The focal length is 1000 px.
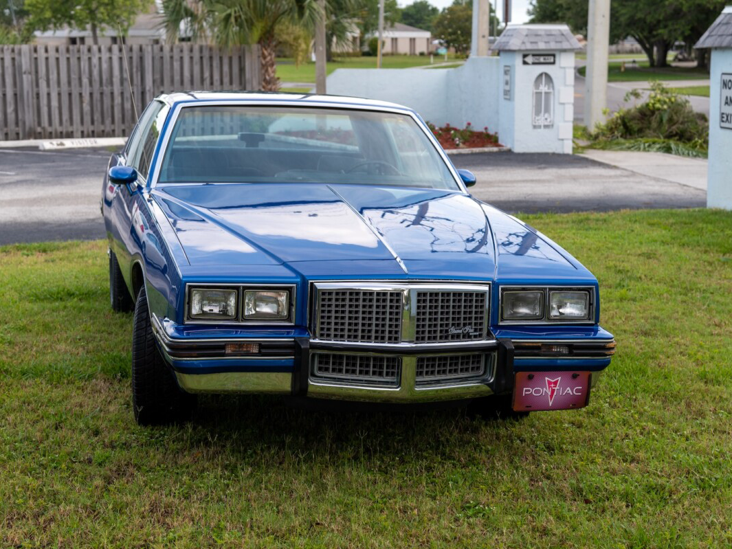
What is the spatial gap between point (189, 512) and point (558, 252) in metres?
2.03

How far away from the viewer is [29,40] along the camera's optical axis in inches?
1664

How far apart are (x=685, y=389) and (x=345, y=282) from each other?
92.9 inches

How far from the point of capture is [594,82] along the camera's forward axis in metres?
21.9

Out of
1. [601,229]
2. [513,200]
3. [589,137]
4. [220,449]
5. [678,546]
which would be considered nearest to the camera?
[678,546]

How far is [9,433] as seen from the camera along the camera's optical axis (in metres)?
4.59

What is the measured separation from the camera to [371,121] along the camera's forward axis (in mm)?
6001

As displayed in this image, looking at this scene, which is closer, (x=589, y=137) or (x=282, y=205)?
(x=282, y=205)

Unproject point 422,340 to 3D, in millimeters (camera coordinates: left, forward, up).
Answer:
(-230, 4061, -269)

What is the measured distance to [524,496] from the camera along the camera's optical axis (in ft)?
13.4

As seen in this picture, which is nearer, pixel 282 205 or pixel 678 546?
pixel 678 546

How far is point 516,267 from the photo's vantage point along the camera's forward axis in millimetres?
4280

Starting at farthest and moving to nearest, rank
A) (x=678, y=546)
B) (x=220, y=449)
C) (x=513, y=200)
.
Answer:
(x=513, y=200), (x=220, y=449), (x=678, y=546)

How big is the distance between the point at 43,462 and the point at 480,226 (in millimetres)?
2287

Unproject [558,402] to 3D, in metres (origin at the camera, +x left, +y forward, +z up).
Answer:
(-0.83, 4.29, -0.55)

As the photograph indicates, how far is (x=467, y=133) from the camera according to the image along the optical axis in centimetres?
2112

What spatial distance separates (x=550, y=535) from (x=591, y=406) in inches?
60.2

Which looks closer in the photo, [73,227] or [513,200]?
[73,227]

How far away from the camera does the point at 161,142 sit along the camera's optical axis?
18.3 ft

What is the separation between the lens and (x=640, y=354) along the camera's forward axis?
6.04 meters

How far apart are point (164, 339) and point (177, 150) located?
1.83m

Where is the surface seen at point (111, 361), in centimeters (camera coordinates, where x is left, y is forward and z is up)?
(148, 576, -50)

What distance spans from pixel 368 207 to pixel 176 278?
50.6 inches
